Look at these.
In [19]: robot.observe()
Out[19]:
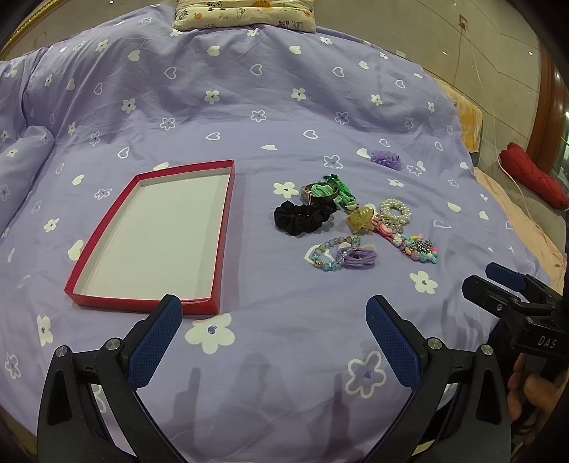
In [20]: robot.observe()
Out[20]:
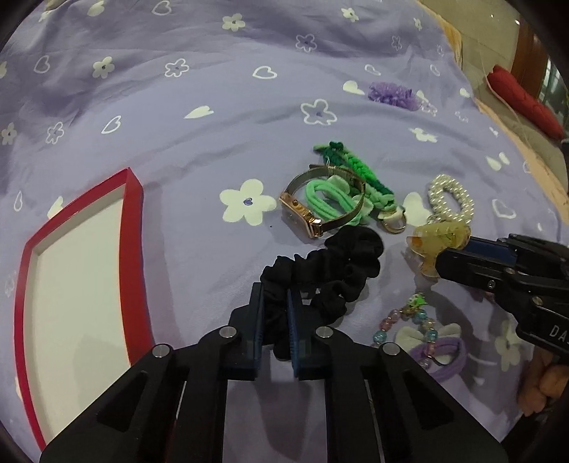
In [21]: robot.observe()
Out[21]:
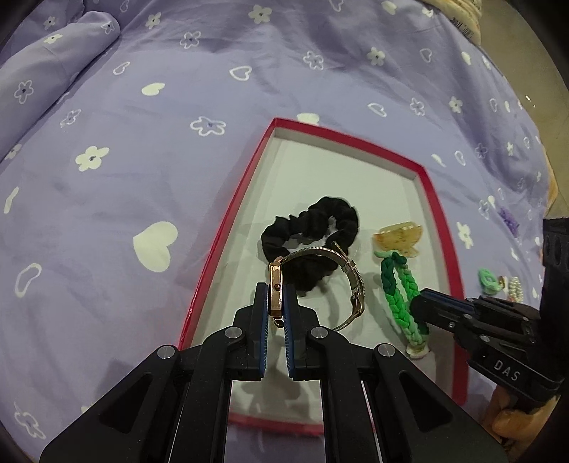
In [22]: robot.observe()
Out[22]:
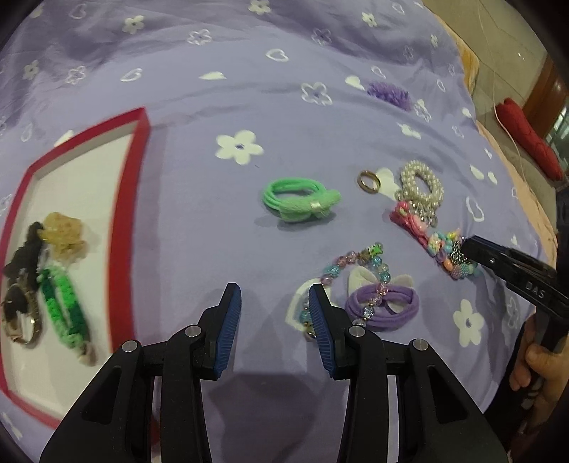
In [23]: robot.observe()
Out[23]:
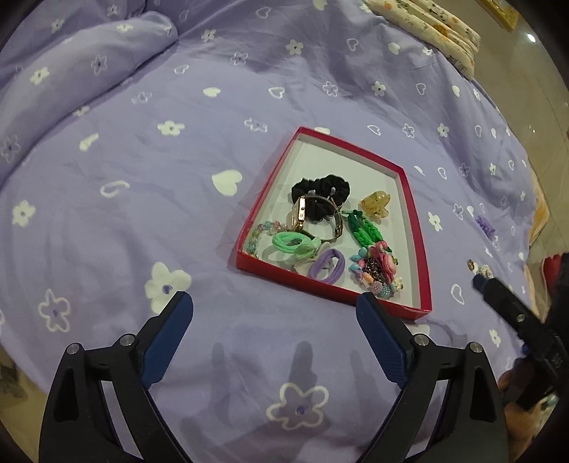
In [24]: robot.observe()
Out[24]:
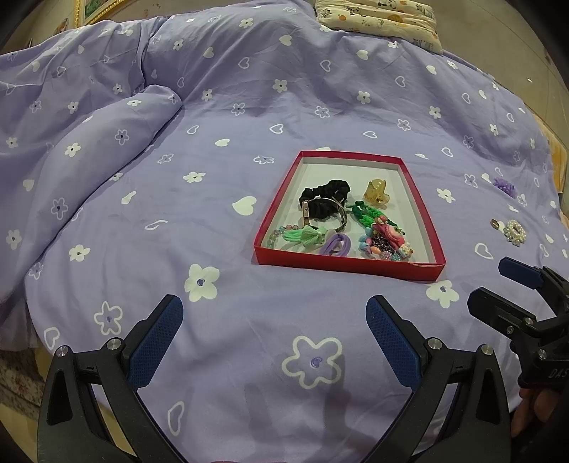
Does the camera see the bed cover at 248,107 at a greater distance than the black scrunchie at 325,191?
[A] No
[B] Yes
B
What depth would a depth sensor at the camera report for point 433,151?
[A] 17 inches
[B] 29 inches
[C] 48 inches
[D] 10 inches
A
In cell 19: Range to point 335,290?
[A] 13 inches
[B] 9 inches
B
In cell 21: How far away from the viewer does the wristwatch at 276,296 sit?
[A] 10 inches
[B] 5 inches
B
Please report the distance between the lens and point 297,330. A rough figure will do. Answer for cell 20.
3 inches
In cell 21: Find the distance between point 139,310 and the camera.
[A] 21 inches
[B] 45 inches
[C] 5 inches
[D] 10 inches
C
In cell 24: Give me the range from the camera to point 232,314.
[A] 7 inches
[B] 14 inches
A
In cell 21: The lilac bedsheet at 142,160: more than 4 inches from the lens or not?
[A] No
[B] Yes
B
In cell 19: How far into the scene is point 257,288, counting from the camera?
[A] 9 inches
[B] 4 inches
A
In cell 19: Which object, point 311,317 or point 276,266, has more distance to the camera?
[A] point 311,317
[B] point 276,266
B
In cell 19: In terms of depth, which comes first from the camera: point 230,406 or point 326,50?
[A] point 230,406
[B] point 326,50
A
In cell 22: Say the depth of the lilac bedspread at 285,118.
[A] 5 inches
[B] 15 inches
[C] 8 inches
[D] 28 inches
C
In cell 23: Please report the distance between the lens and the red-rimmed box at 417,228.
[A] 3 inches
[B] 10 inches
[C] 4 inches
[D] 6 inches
B
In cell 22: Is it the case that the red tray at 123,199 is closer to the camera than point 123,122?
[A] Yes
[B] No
A
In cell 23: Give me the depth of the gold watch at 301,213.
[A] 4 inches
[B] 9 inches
B
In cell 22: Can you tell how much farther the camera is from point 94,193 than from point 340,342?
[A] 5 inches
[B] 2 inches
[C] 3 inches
C
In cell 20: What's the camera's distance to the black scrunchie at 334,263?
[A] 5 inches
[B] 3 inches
A
